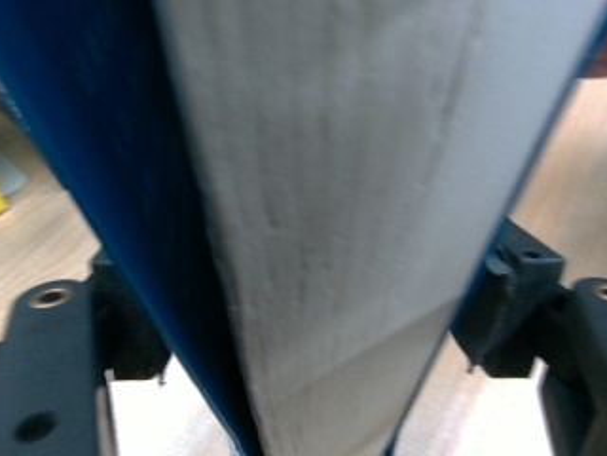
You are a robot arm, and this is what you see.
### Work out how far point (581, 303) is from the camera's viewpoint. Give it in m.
Depth: 0.069 meters.

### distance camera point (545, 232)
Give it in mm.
Roughly 228 millimeters from the viewpoint.

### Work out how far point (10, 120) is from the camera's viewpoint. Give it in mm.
I'd say 297 millimeters.

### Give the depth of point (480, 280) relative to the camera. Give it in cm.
The depth is 7.9 centimeters.

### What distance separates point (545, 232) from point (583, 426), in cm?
Roughly 18.8 centimeters in a straight line.

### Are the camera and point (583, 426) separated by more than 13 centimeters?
no

